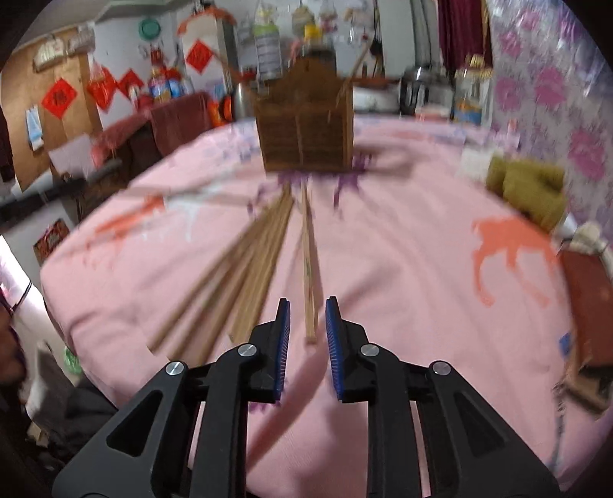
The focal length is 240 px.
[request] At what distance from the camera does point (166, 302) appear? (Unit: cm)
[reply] Roughly 19.1 cm.
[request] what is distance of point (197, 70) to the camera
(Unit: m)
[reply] Roughly 1.876 m.
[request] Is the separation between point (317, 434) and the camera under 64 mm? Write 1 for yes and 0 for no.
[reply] 0
